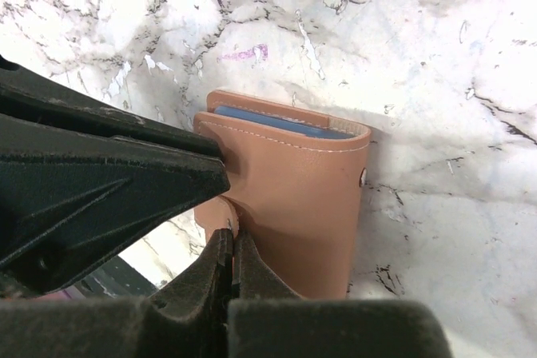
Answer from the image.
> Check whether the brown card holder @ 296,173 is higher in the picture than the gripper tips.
Yes.
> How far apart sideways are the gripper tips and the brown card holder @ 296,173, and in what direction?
2.2 centimeters right, approximately.
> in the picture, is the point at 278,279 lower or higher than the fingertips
The point at 278,279 is lower in the picture.
